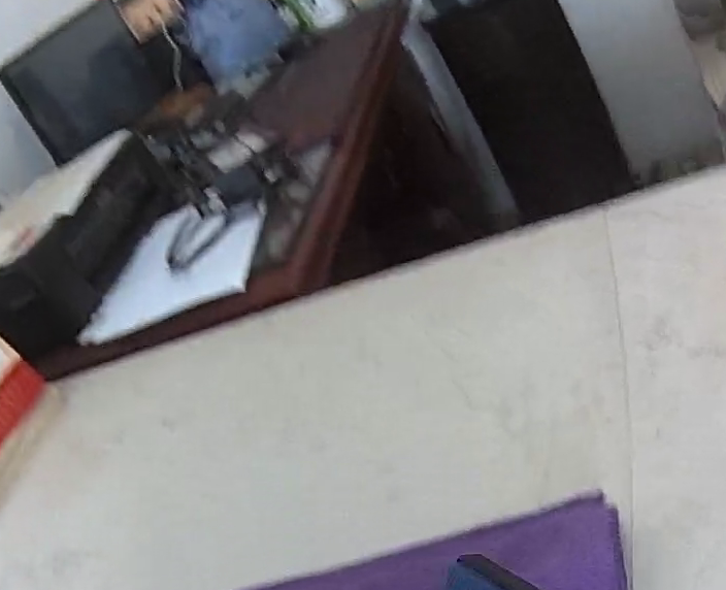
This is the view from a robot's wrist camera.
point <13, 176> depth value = 141.1 cm.
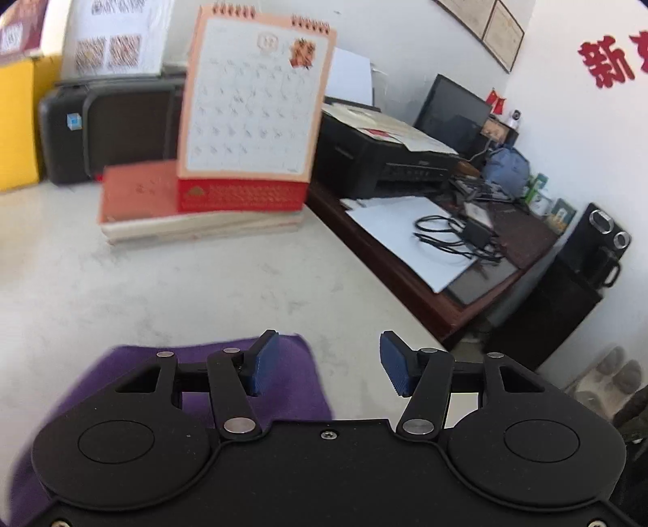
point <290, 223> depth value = 38.8 cm.
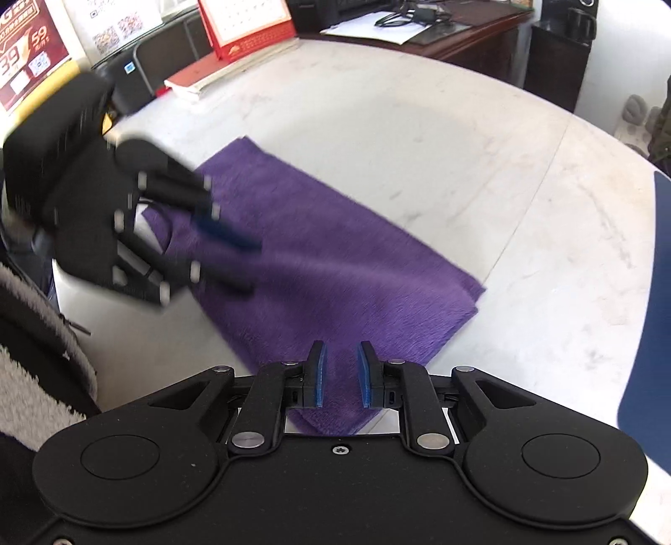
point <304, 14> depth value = 63.6 cm.
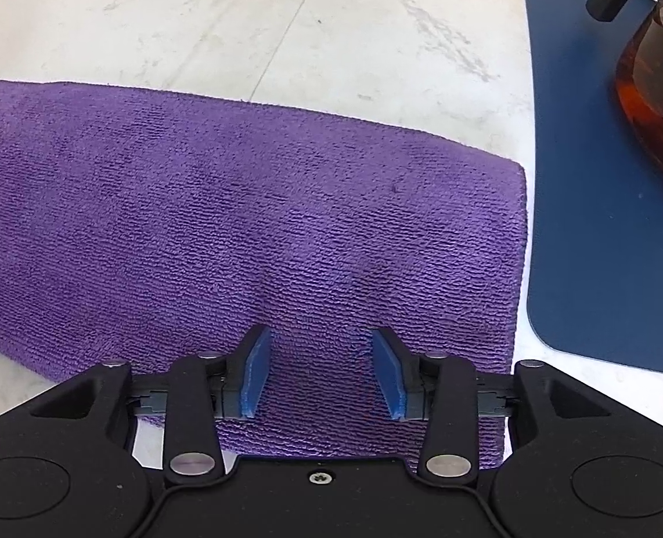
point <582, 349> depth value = 17.7 cm.
